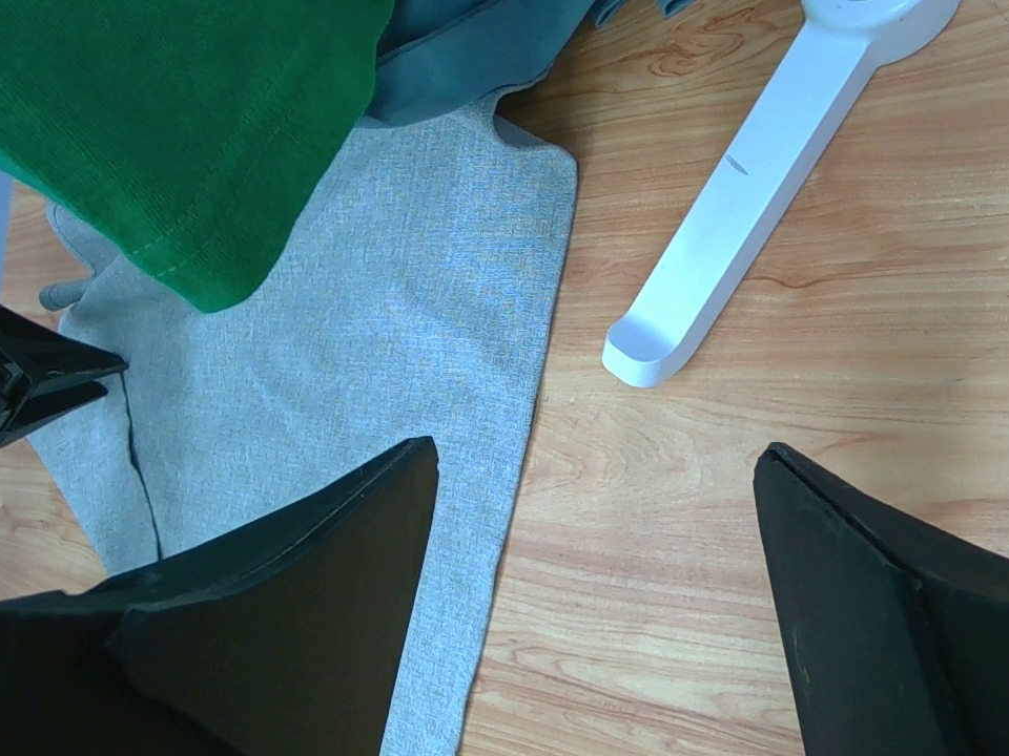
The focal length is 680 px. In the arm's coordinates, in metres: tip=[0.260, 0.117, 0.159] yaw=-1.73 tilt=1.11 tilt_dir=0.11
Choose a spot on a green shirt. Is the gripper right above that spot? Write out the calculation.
Green shirt: at (138, 111)
Spot straight below the gripper: (766, 466)
Gap right in the picture: about -0.051 m
Gap up in the picture: about 0.059 m
Picture right, in the arm's axes = (cos(yaw), sin(yaw)) = (cos(-1.73), sin(-1.73)) = (-0.159, -0.987)
Picture up, in the arm's axes = (-sin(yaw), cos(yaw)) = (0.987, -0.159)
Move = gap right * picture right + gap up * picture up = -0.051 * (-0.159, -0.987) + 0.059 * (0.987, -0.159) = (0.066, 0.041) m
Target = tip + move = (0.260, 0.117) + (0.066, 0.041) = (0.326, 0.158) m
Distance to move = sqrt(0.066^2 + 0.041^2) = 0.078 m
Lined up (within 0.02 m)? 0.078 >= 0.02, so no
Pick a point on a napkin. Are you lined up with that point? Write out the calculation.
Napkin: at (358, 348)
Spot straight below the gripper: (766, 466)
Gap right in the picture: about -0.237 m
Gap up in the picture: about 0.073 m
Picture right, in the arm's axes = (cos(yaw), sin(yaw)) = (cos(-1.73), sin(-1.73)) = (-0.159, -0.987)
Picture up, in the arm's axes = (-sin(yaw), cos(yaw)) = (0.987, -0.159)
Move = gap right * picture right + gap up * picture up = -0.237 * (-0.159, -0.987) + 0.073 * (0.987, -0.159) = (0.110, 0.222) m
Target = tip + move = (0.260, 0.117) + (0.110, 0.222) = (0.370, 0.339) m
Distance to move = sqrt(0.110^2 + 0.222^2) = 0.248 m
Lined up (within 0.02 m)? 0.248 >= 0.02, so no
